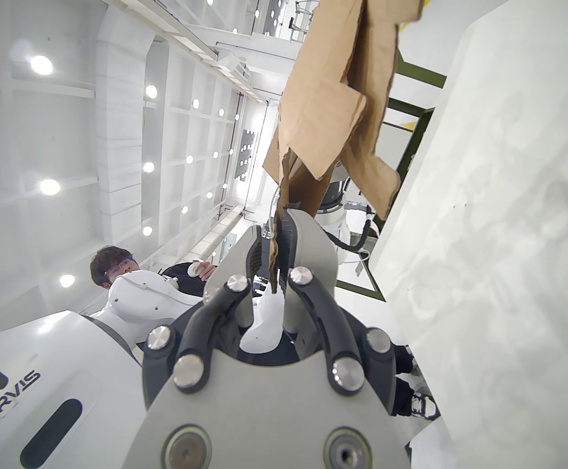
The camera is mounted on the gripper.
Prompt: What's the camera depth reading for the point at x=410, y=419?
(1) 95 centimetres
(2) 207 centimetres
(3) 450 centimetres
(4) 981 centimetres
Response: (1)

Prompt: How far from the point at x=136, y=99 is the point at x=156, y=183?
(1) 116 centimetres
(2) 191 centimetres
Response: (2)

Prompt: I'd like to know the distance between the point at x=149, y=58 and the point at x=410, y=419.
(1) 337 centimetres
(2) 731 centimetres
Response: (2)

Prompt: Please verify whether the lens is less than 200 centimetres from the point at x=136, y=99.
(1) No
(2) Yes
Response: (1)

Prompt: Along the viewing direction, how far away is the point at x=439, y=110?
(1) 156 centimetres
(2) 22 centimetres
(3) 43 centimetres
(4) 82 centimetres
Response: (3)

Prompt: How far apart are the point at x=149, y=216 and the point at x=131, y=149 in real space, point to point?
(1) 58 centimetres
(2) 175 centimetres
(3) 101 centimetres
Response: (2)

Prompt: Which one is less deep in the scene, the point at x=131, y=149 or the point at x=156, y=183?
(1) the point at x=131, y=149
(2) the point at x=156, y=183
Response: (1)

